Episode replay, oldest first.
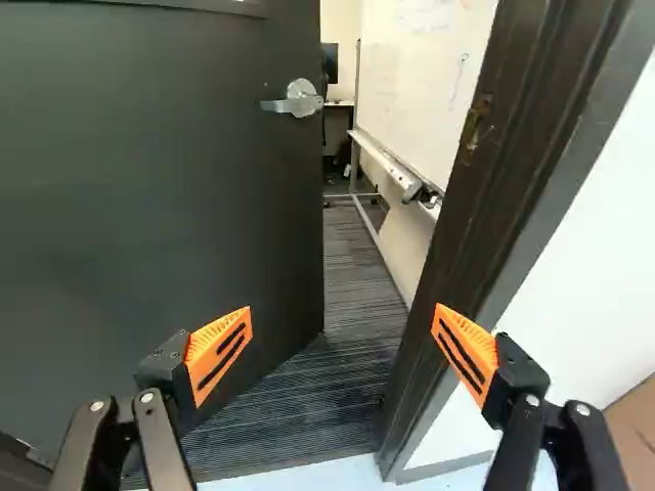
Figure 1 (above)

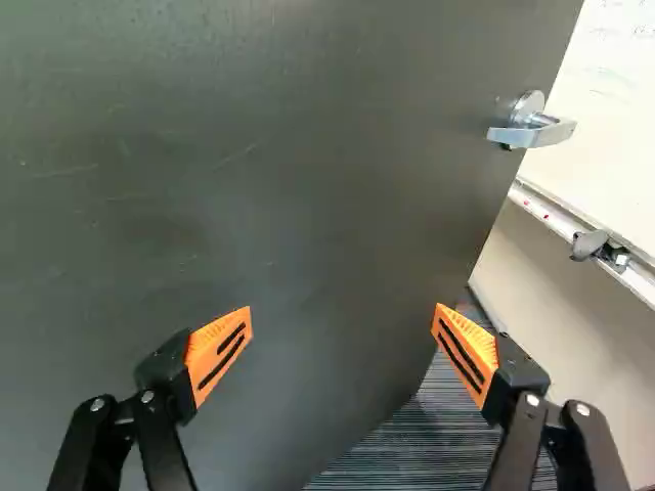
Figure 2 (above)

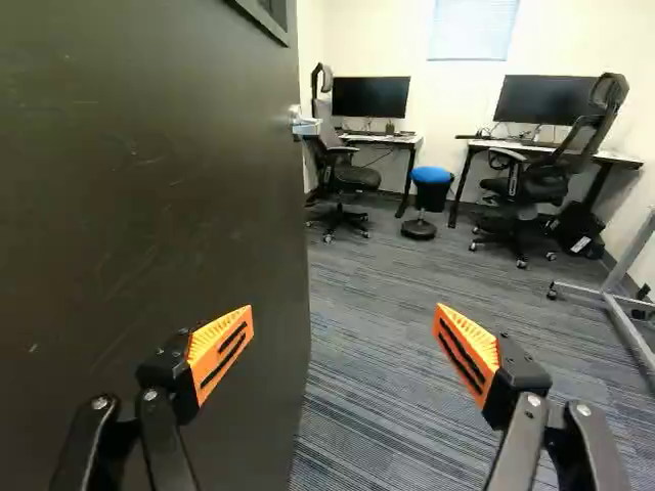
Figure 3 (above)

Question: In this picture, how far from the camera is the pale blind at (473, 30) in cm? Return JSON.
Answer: {"result_cm": 215.2}

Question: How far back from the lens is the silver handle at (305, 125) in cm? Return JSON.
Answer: {"result_cm": 60.2}

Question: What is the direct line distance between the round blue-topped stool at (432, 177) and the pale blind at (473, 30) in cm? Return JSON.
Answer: {"result_cm": 151.8}

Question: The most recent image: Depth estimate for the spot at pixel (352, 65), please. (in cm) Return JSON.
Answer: {"result_cm": 265.4}

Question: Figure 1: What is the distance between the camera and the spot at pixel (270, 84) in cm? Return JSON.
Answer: {"result_cm": 53.9}

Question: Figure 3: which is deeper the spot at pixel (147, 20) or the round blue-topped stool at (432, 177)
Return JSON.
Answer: {"result": "round blue-topped stool at (432, 177)"}

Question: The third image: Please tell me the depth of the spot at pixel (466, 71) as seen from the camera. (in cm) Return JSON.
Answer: {"result_cm": 230.6}

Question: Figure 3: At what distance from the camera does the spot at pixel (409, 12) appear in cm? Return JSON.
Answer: {"result_cm": 226.4}

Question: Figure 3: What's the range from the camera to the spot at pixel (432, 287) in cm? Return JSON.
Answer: {"result_cm": 164.9}

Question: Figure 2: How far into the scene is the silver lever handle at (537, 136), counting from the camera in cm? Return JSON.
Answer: {"result_cm": 29.6}

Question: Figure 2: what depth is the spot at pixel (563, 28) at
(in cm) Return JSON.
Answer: {"result_cm": 31.8}

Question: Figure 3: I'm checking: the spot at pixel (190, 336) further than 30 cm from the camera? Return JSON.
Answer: {"result": false}

